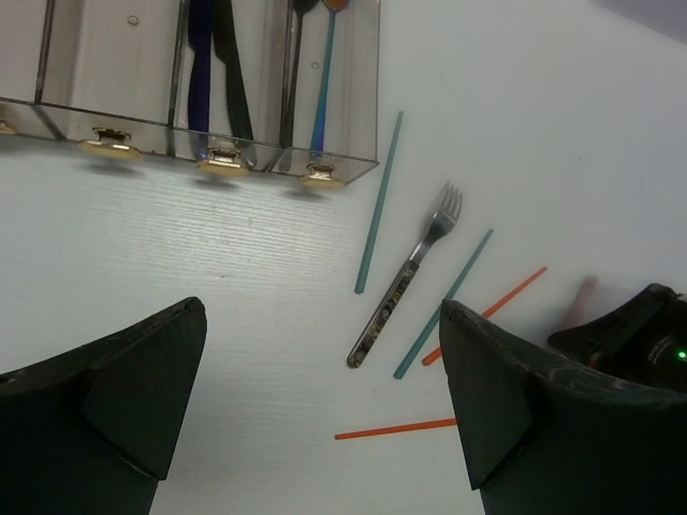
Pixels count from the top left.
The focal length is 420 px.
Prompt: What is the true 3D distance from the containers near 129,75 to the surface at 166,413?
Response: about 319 mm

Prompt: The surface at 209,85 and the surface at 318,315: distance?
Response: about 220 mm

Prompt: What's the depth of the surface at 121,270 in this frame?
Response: about 327 mm

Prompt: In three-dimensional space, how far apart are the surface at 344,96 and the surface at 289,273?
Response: about 180 mm

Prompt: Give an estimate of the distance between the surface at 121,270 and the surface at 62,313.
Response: about 51 mm

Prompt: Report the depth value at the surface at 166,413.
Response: about 117 mm

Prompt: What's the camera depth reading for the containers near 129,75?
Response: about 340 mm

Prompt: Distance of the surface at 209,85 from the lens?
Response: about 358 mm

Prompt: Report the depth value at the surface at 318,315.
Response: about 378 mm

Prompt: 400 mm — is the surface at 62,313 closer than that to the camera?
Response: yep

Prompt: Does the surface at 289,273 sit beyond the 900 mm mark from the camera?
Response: nope

